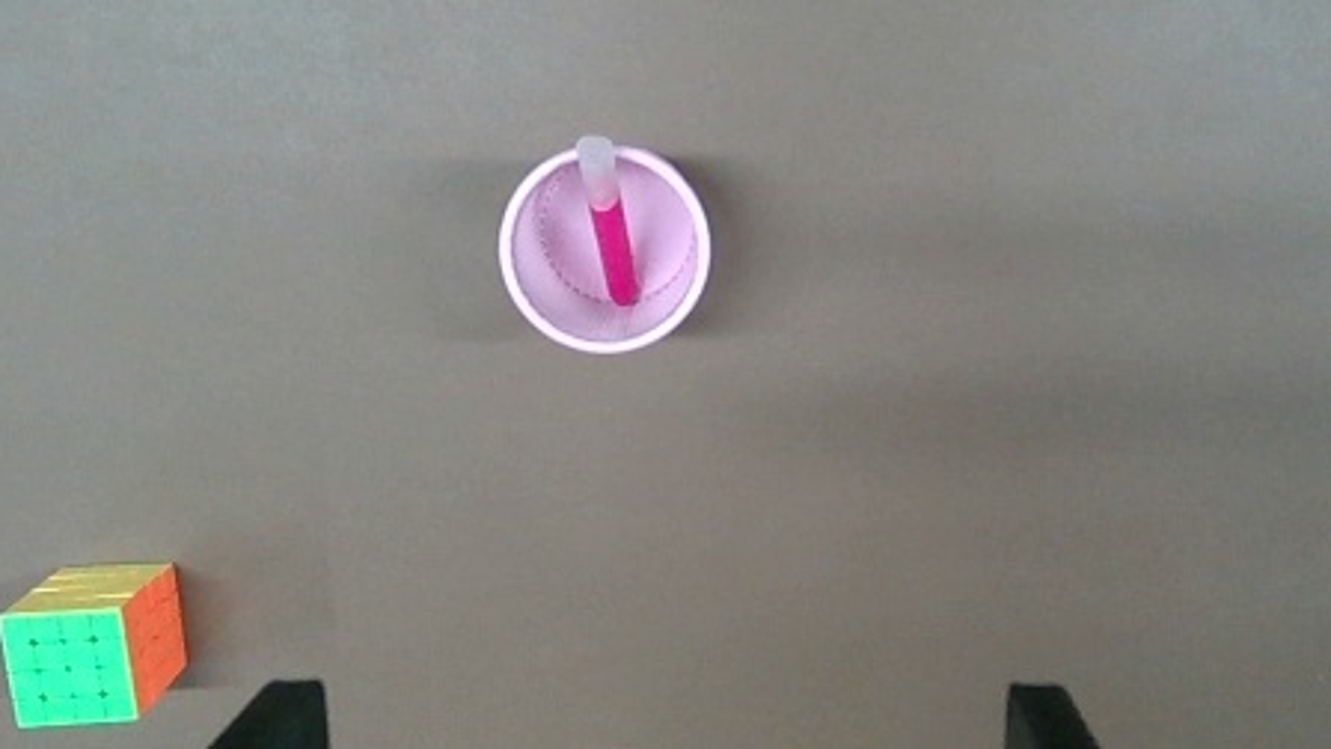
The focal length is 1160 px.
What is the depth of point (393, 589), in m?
0.618
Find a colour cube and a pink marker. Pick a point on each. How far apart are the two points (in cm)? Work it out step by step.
Colour cube: at (93, 640), depth ≈ 55.3 cm
Pink marker: at (595, 150), depth ≈ 47.0 cm
Offset across the image ≈ 33.9 cm
Depth offset = 55.3 − 47.0 = 8.3 cm
Straight-line distance = √(offset across the image² + depth offset²) = √(33.9² + 8.3²) = 34.9 cm
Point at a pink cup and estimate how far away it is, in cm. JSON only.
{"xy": [548, 248], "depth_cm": 57.8}
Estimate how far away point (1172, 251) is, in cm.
60.4
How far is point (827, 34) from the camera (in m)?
0.576
